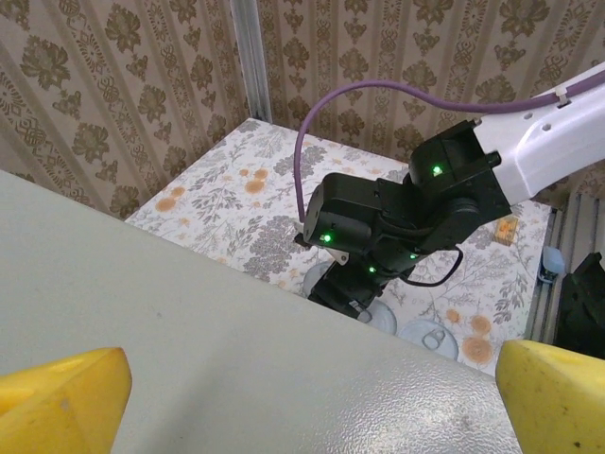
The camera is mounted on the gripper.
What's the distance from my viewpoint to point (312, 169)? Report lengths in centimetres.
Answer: 79.2 centimeters.
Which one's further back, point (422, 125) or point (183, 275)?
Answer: Point (422, 125).
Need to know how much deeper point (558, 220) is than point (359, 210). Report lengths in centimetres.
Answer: 34.7 centimeters.
